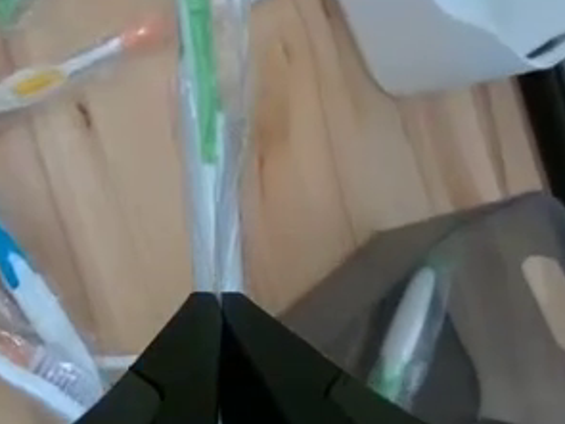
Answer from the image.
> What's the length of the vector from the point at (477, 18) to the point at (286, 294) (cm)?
22.7cm
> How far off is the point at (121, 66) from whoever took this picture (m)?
0.262m
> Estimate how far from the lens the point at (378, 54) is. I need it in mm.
343mm
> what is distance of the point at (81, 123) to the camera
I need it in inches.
9.7in
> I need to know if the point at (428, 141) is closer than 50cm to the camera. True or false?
true
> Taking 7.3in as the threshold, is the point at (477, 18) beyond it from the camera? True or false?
true
